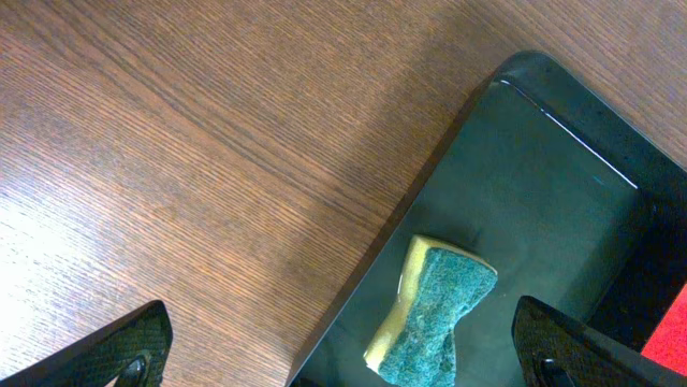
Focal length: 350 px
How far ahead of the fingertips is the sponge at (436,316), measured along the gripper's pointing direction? Looking down the gripper's axis, the fingertips are behind the sponge at (436,316) by 9.2 cm.
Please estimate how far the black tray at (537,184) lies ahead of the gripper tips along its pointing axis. The forward offset of the black tray at (537,184) from the gripper's fingertips along the gripper's pointing direction is 16.0 cm.
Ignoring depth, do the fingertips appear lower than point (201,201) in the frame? Yes.
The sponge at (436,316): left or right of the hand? The lateral correction needed for the sponge at (436,316) is to the right.
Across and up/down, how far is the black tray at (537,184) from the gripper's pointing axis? In the tool frame, pointing the fingers straight at the black tray at (537,184) calls for a shift of 14.1 cm to the right and 3.3 cm down.
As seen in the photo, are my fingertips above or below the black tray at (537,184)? The fingertips appear below the black tray at (537,184) in the photo.
